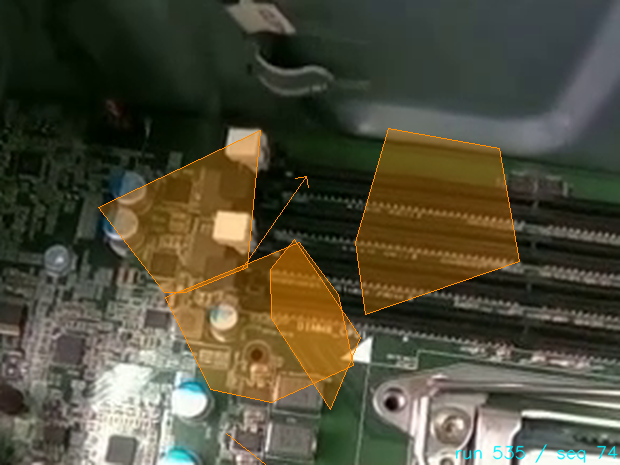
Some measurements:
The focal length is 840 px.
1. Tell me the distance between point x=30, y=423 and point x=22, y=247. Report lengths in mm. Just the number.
42
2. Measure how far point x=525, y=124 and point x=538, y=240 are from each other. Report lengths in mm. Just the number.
28
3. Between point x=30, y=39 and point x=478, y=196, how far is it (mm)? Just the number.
106
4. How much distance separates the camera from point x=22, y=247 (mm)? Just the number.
200
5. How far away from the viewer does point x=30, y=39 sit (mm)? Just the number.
179
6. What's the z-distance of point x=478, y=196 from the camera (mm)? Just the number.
202
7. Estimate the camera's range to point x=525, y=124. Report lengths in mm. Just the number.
201
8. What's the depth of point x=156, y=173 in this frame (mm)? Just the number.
206
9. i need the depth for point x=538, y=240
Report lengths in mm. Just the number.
199
